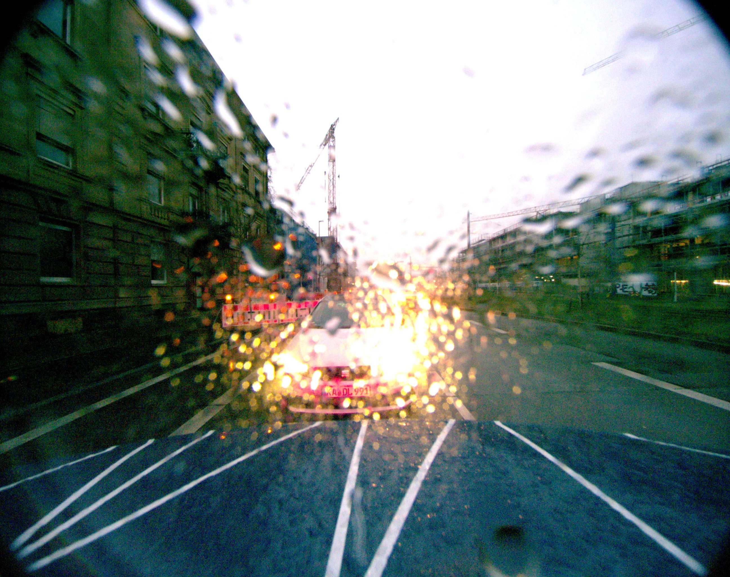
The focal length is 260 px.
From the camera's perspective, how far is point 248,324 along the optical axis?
10571mm

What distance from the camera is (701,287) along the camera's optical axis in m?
36.9

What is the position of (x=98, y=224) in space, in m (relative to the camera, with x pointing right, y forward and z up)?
(-9.39, 9.00, 2.34)

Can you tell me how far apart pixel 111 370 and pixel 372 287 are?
14.9 metres

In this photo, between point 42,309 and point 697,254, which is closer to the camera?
point 42,309

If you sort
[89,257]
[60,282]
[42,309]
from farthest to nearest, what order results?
[89,257] → [60,282] → [42,309]

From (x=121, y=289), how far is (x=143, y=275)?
1.10 metres

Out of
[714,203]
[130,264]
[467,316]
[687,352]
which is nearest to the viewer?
[687,352]

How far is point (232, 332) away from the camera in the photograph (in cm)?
1016

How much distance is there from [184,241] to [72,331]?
5974 mm

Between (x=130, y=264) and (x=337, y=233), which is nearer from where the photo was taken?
(x=130, y=264)

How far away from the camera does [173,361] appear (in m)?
6.38

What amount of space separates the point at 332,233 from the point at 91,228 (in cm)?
3059

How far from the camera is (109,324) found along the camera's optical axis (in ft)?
30.6

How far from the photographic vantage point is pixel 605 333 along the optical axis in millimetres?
7633

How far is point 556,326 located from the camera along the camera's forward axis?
941 cm

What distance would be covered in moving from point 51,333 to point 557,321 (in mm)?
17191

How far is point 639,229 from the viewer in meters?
44.9

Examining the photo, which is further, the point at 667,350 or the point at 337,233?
the point at 337,233

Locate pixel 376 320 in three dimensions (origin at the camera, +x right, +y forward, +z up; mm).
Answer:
(192, 5091, -582)

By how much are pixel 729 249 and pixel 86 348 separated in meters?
60.6

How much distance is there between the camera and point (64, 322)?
7.96m

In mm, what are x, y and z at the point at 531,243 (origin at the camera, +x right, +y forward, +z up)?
(47848, 74316, 13739)
